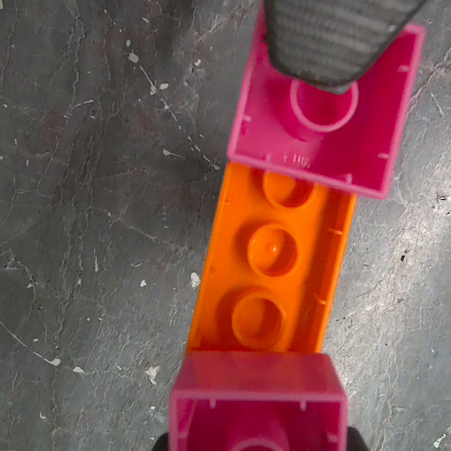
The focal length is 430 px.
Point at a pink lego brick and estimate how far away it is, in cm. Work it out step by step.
Location: (312, 134)
Edge pixels: (244, 77), (406, 114)
Size in the image = √((406 - 244)² + (114 - 77)²) = 166 px
True size ≈ 3.2 cm
Distance = focal length · true size / size in the image = 430 · 3.2 / 166 = 8.3 cm
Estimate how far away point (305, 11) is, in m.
0.068
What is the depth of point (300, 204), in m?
0.097
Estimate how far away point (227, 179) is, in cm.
9.8
